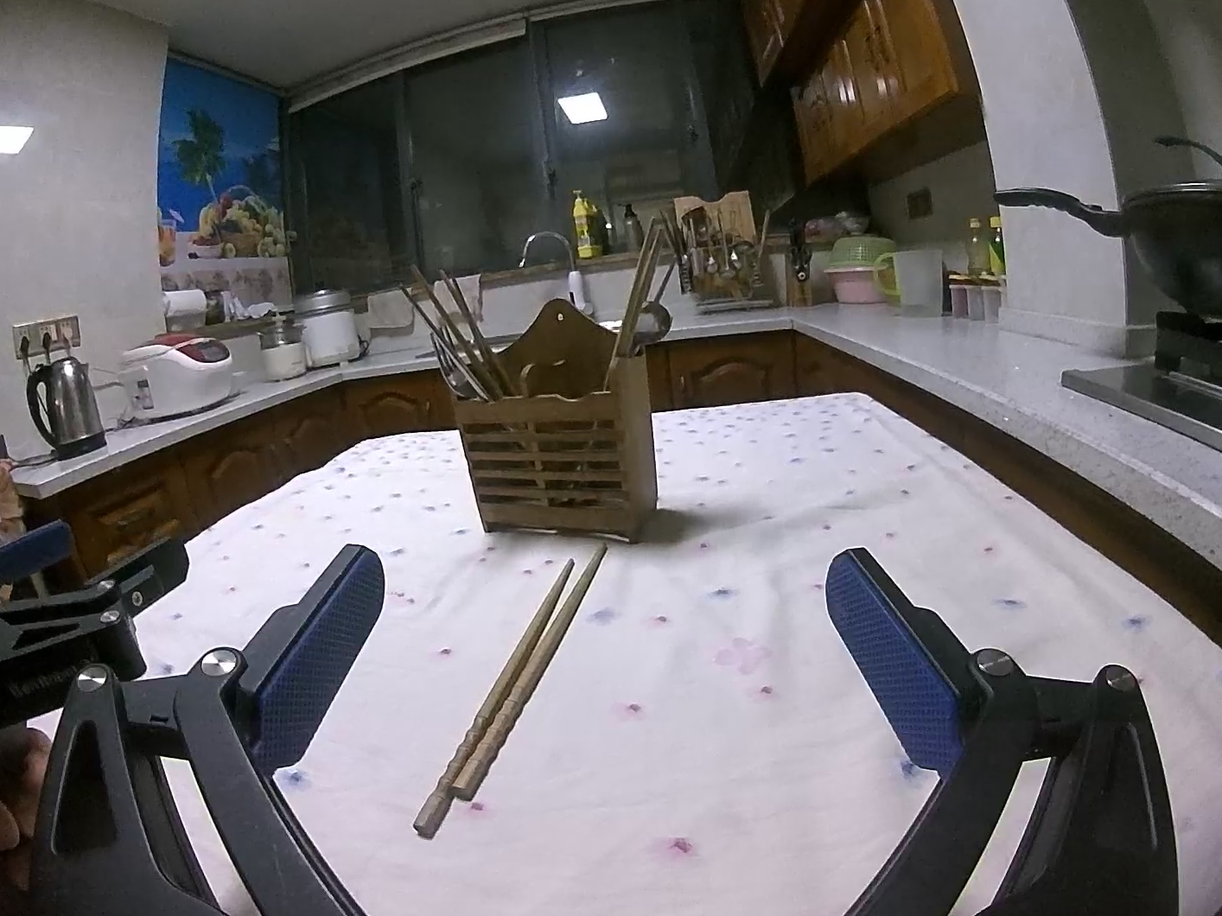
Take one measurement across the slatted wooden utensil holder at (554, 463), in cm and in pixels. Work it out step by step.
Real size: about 18.6 cm
Opposite edges: (543, 309), (563, 532)
Size in pixels = sqrt((563 - 543)^2 + (532 - 309)^2) = 224 px
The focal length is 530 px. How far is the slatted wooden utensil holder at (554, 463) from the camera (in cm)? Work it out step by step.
Distance = focal length * real size / size in pixels = 530 * 18.6 / 224 = 44.0 cm
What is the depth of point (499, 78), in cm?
205.1
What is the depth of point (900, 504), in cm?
35.8
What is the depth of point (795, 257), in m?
1.683
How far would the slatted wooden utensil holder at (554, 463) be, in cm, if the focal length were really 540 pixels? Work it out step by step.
Distance = focal length * real size / size in pixels = 540 * 18.6 / 224 = 44.8 cm
